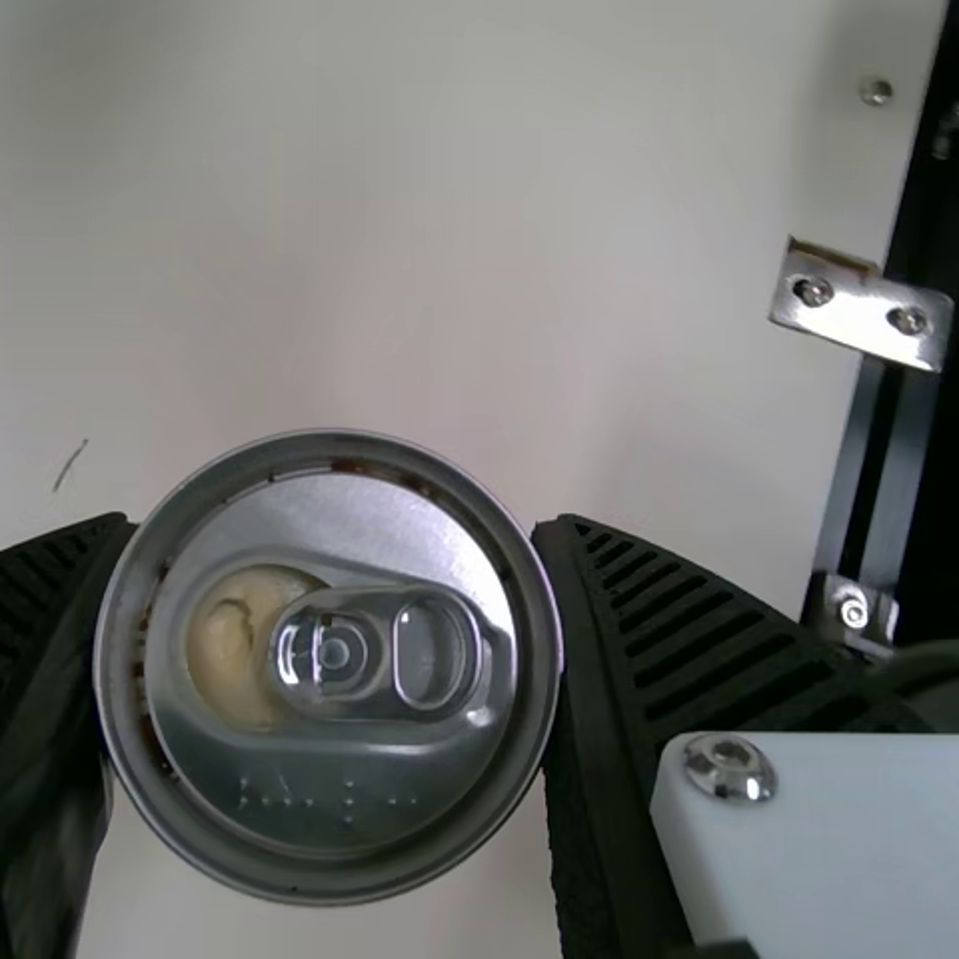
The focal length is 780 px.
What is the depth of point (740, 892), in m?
0.06
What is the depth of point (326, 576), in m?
0.10
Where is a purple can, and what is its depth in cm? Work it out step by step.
Position in the image: (326, 812)
Edges: (303, 904), (350, 431)
Apparent span = sqrt((350 - 303)^2 + (904 - 431)^2) = 475 px
Physical span: about 5.9 cm
Depth = focal length * physical span / apparent span = 780 * 5.9 / 475 = 9.7 cm
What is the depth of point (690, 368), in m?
0.31
